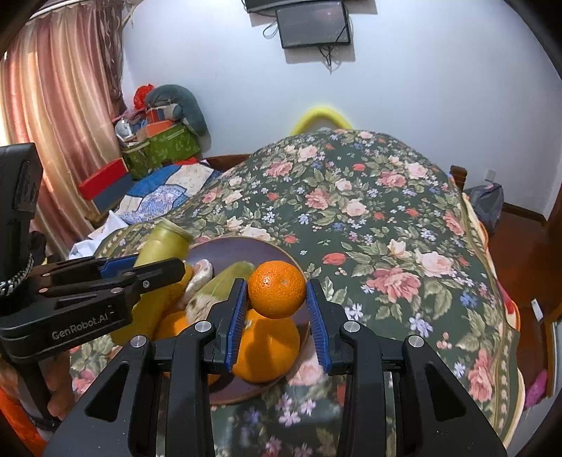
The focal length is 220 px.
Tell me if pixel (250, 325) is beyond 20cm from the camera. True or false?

false

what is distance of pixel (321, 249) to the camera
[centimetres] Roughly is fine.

roughly 28cm

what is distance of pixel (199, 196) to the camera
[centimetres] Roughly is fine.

roughly 54cm

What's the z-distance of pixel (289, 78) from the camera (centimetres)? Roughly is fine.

roughly 109cm

